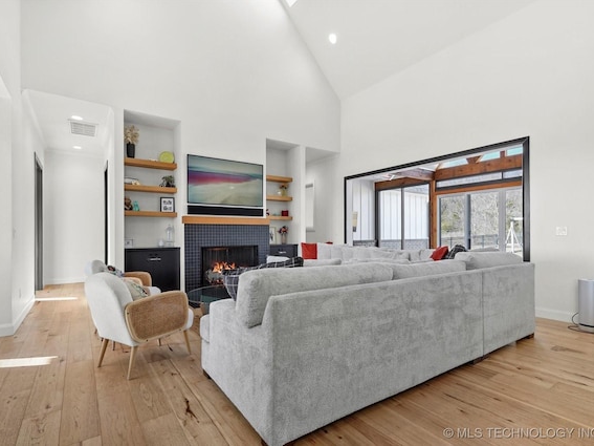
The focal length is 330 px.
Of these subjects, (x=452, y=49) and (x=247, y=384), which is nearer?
(x=247, y=384)

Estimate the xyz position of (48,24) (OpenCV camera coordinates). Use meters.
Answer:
(-3.06, -2.44, 4.11)

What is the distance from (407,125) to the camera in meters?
5.70

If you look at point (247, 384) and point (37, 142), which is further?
point (37, 142)

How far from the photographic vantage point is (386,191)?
8.79m

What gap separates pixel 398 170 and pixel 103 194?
5976 mm

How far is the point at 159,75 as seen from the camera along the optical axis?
16.2ft

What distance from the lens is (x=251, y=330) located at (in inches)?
65.3

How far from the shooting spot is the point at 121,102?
462 cm

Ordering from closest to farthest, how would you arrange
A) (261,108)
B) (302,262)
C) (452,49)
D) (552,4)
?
(302,262)
(552,4)
(452,49)
(261,108)

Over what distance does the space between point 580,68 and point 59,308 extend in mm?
7198

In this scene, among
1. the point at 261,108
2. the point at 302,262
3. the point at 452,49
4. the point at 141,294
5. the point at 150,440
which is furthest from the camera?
the point at 261,108

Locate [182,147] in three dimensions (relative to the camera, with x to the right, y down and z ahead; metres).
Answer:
(-1.76, -1.16, 5.13)

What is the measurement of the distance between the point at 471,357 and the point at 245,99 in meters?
5.06

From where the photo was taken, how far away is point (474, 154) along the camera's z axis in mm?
4814

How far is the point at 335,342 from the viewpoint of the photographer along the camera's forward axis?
173cm

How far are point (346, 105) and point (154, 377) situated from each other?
6112 mm

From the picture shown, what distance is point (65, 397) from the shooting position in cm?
213

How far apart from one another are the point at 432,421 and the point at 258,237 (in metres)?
4.32

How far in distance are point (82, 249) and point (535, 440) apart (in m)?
7.55

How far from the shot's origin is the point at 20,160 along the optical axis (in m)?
3.85

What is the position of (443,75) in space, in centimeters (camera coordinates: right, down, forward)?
(228, -229, 515)

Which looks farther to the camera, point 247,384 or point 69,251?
point 69,251
